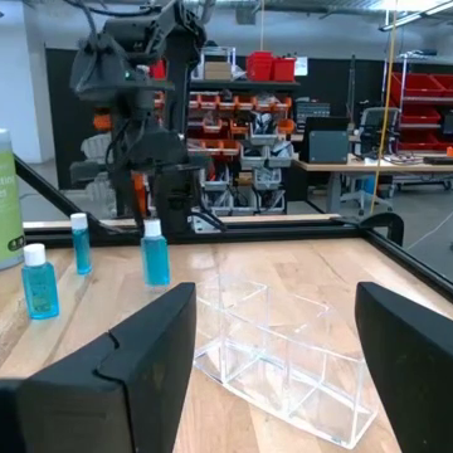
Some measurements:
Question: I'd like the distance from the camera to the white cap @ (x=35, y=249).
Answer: Roughly 18.7 inches.

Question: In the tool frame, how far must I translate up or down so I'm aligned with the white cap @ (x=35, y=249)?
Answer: 5.3 inches down.

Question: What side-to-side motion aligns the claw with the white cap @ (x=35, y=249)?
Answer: 9.7 inches left.

